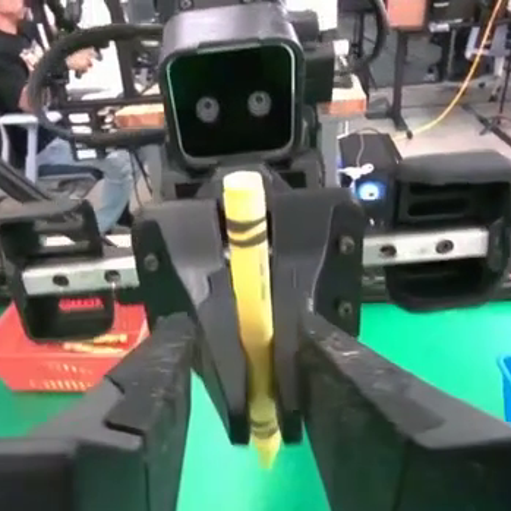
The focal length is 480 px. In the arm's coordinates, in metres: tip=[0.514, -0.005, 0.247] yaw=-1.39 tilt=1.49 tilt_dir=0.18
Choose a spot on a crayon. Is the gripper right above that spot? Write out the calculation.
Crayon: pixel (245, 293)
Where the gripper would land: (253, 351)
Offset right in the image ≈ -0.001 m
Offset up in the image ≈ 0.004 m
Image right, in the arm's axes = (cos(yaw), sin(yaw)) = (cos(-1.39), sin(-1.39)) = (0.180, -0.984)
Image up, in the arm's axes = (-sin(yaw), cos(yaw)) = (0.984, 0.180)
Move = offset right × image right + offset up × image up = -0.001 × (0.180, -0.984) + 0.004 × (0.984, 0.180) = (0.004, 0.002) m
New position = tip + move = (0.514, -0.005) + (0.004, 0.002) = (0.518, -0.003) m
Length of the move = √(0.004² + 0.002²) = 0.004 m
Lined up (within 0.02 m)? 0.004 < 0.02, so yes
